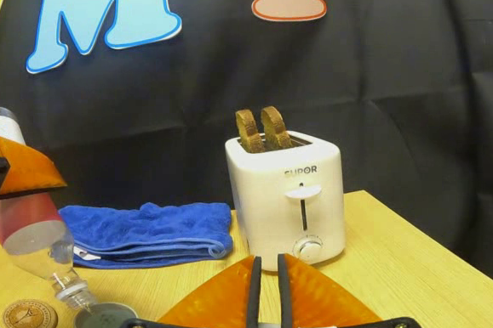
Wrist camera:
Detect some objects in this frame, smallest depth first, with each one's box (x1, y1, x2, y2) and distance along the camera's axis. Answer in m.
- white toaster: [225, 130, 346, 271], 0.278 m
- blue towel: [60, 203, 232, 269], 0.372 m

